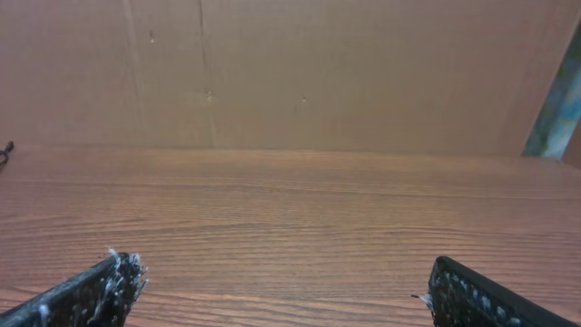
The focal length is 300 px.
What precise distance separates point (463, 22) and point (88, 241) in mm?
700

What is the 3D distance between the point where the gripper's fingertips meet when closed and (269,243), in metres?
0.293

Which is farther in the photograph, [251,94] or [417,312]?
[251,94]

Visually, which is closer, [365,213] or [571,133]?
[365,213]

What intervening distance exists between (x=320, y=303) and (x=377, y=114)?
16.78 inches

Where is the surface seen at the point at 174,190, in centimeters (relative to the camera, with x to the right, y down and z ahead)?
(-18.9, 4.7, 49.1)

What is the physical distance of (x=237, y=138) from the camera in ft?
2.107

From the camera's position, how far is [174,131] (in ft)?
2.093

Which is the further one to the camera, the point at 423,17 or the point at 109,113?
the point at 109,113

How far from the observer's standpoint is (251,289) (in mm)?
315

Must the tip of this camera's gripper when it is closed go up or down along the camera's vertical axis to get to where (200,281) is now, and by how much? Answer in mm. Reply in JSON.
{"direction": "down", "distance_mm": 96}

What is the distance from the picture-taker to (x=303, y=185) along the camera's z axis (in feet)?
1.675

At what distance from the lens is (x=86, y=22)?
550 mm

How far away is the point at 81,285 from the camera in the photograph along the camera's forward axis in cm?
7.0

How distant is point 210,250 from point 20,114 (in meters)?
0.586

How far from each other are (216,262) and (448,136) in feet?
1.786

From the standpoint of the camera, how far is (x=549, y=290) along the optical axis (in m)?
0.319

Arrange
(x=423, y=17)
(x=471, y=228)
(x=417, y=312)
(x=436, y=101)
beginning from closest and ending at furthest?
(x=417, y=312) < (x=471, y=228) < (x=423, y=17) < (x=436, y=101)

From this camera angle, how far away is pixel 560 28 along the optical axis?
0.539 meters

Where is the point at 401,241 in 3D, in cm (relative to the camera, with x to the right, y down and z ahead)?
(14.9, 10.4, 38.6)

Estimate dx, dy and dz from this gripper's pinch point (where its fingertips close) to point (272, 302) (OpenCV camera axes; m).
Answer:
(-0.015, 0.109, 0.205)

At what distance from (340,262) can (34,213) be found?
1.446ft

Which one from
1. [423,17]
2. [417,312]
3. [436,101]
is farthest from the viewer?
[436,101]

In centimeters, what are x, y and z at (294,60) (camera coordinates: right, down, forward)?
(1.3, -19.8, 57.3)

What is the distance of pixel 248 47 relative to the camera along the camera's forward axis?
22.24 inches

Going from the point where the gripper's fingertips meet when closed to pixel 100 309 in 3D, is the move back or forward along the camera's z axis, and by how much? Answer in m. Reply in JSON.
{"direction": "back", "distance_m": 0.021}

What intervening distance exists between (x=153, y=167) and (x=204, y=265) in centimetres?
29.1
